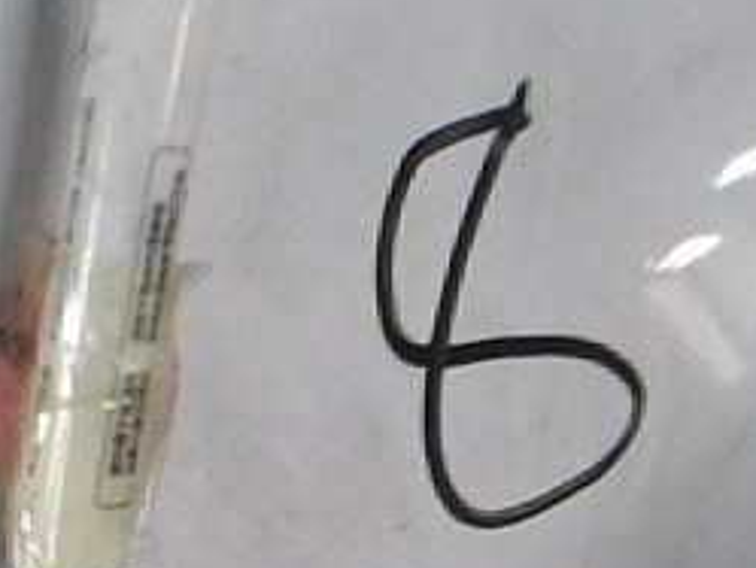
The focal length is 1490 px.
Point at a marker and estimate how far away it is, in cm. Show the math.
Position in the image: (101, 302)
Edges: (16, 424), (161, 443)
Apparent span = √((161 - 16)² + (443 - 424)²) = 146 px
True span ≈ 1.8 cm
Depth = focal length · true span / apparent span = 1490 · 1.8 / 146 = 18.4 cm
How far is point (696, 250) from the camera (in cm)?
29.6
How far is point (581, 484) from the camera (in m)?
0.288
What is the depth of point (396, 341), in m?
0.247
